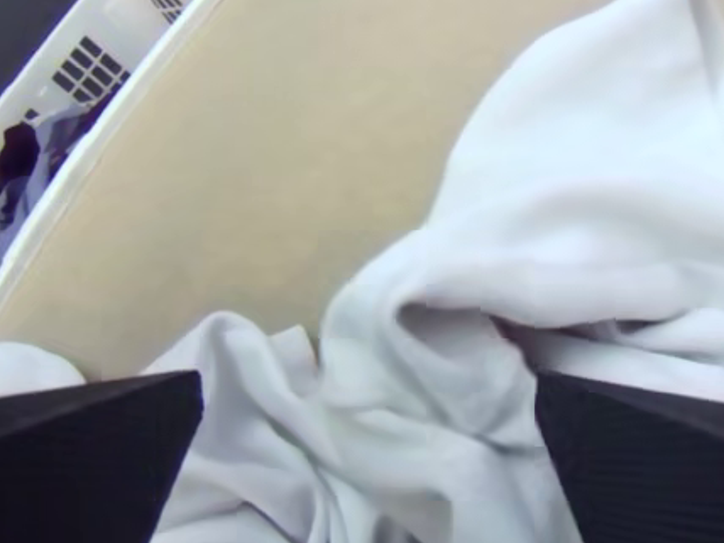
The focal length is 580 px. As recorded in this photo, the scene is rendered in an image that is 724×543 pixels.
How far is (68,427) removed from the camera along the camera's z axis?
67 mm

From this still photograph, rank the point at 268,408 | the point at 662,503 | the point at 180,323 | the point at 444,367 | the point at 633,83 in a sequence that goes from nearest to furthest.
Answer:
the point at 662,503 < the point at 444,367 < the point at 268,408 < the point at 633,83 < the point at 180,323

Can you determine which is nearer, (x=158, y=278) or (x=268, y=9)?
(x=158, y=278)

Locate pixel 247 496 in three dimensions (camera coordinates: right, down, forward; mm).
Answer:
(-32, 64, 153)

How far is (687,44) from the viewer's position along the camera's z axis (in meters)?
0.186

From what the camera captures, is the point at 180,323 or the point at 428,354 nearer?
the point at 428,354

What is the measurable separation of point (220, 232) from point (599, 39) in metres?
0.205

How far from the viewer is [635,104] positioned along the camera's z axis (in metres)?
0.197

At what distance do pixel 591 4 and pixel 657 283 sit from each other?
17.6 cm

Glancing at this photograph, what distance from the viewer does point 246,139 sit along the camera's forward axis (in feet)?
1.061

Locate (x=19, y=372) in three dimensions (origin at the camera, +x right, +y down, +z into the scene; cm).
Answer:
(-19.0, 5.9, 28.0)

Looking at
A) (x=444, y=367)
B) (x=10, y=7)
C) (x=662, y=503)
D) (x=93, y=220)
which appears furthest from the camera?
(x=10, y=7)

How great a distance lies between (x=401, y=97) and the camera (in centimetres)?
27.8

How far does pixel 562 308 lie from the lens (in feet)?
0.439

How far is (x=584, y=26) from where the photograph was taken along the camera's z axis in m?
0.203

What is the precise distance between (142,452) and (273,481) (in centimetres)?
7.5

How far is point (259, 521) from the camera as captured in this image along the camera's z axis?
153 mm

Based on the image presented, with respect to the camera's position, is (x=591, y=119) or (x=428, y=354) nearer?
(x=428, y=354)

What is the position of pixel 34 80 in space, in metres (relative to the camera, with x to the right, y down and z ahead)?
(-0.448, -0.254, 0.671)

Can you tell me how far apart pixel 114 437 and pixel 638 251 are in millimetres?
128

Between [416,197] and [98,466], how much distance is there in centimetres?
19.2

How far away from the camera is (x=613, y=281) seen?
135 mm

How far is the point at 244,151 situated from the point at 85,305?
139mm
